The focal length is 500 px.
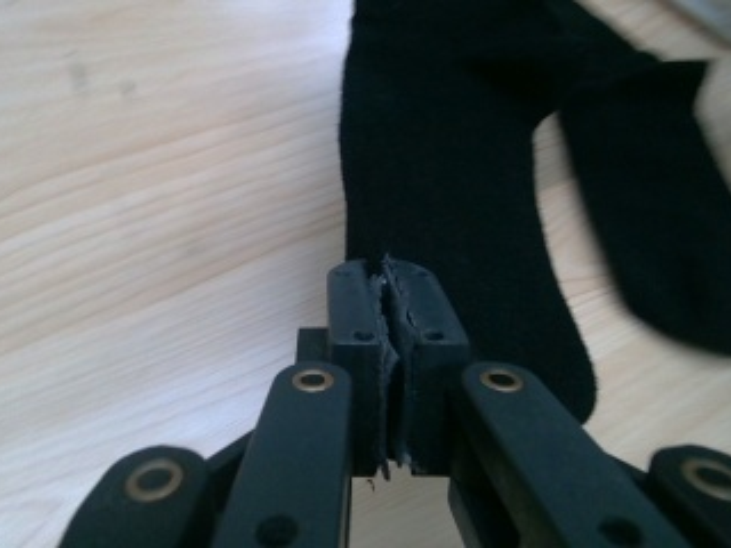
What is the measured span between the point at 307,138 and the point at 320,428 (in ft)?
0.622

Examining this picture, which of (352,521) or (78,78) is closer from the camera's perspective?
(352,521)

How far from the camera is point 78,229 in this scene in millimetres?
188

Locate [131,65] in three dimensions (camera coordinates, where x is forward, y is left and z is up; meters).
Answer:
(0.242, 0.119, 0.106)

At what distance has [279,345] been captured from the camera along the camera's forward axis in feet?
0.579

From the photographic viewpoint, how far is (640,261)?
22.0 centimetres

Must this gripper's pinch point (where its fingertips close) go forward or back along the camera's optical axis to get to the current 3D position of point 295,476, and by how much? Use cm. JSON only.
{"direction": "back", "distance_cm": 5.8}

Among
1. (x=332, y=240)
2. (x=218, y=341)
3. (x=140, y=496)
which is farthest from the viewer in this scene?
(x=332, y=240)

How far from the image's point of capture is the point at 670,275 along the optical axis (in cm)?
21.8

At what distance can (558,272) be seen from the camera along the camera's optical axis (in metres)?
0.213

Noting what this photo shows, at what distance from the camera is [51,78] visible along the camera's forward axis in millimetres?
228

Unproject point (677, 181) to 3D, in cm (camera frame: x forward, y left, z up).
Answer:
(25.0, -14.9, 4.4)

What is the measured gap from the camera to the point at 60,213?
190 millimetres

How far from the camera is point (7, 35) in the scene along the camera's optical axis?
0.785 feet

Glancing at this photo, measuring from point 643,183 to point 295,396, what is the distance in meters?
0.233

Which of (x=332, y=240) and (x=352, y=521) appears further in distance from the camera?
(x=332, y=240)

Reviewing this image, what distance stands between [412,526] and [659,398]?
0.344ft

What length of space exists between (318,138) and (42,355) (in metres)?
0.147

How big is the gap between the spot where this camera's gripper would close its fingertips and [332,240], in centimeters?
9.4

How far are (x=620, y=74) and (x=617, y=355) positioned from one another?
0.549 ft

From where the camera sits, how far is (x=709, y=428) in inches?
7.37

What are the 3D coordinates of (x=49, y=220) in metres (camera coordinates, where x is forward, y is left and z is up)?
(0.188, 0.127, 0.022)

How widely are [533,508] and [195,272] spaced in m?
0.158

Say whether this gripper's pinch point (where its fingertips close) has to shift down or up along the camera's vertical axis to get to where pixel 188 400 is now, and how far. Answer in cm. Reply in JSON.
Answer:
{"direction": "down", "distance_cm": 3.5}

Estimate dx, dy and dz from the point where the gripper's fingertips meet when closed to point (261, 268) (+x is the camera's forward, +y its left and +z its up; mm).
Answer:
(78, 41, 10)

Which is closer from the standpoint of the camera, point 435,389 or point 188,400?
point 435,389

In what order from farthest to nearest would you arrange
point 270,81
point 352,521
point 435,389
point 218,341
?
point 270,81, point 218,341, point 352,521, point 435,389
